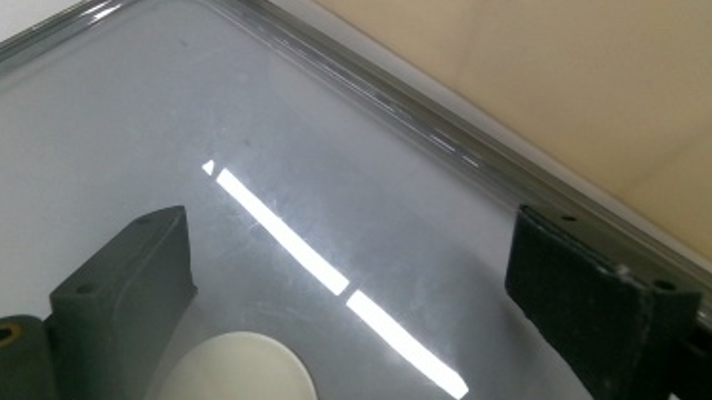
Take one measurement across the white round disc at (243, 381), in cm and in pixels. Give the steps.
Physical size ≈ 3.4 cm
Edge pixels: (164, 381), (311, 381)
Size in pixels = 311 - 164 = 147 px
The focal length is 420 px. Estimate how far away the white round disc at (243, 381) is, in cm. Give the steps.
Distance = focal length · physical size / size in pixels = 420 · 3.4 / 147 = 9.7 cm
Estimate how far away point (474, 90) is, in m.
0.128
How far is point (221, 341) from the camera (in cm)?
9.7
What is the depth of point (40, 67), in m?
0.147
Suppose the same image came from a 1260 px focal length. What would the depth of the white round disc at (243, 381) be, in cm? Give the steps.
Distance = focal length · physical size / size in pixels = 1260 · 3.4 / 147 = 29.1 cm
